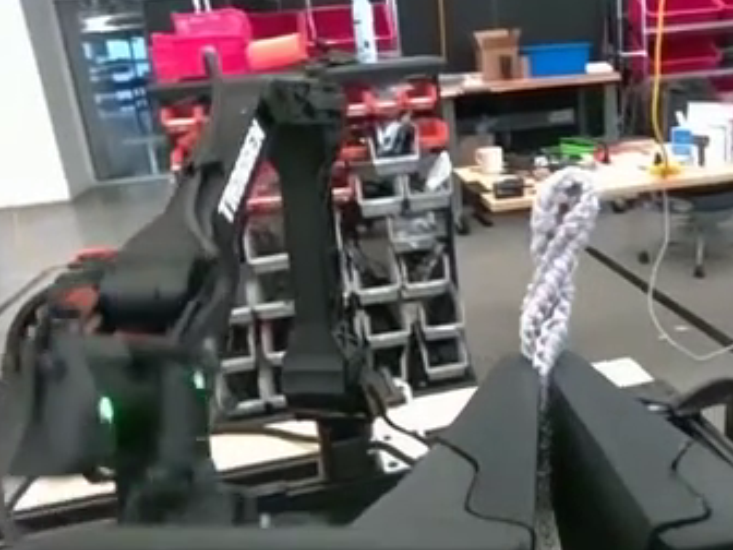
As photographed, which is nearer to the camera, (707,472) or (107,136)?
(707,472)

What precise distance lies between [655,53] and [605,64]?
0.321 m

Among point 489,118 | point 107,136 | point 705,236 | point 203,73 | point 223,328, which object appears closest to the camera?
point 223,328

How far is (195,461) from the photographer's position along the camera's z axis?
42.7 cm

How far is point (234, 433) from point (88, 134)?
5445 mm

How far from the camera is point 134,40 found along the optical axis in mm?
5536

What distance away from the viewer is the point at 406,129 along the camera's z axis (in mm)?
2200

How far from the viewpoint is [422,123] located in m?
2.245

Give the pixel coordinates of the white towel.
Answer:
(555,280)

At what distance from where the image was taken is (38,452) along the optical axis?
37.5 cm

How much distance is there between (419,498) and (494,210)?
2.151 metres

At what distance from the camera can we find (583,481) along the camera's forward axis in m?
0.078

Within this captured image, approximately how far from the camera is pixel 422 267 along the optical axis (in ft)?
7.608

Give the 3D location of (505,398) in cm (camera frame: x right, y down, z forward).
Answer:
(1.7, 1.5, 8.5)

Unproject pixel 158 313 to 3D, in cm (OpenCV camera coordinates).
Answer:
(-11.9, 2.2, 43.6)

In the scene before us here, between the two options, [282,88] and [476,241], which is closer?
[282,88]

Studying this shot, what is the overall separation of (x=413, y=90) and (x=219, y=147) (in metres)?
1.768

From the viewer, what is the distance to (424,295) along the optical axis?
231.0 centimetres
